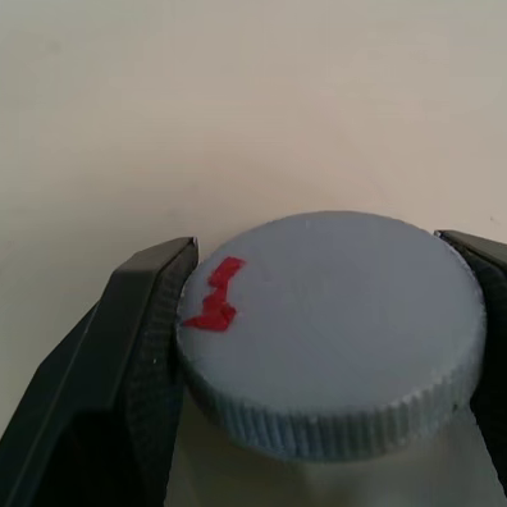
sensor-to-lid at pixel (330, 328) distance:
0.073 m
true width of the lid at pixel (330, 328):
0.045 m
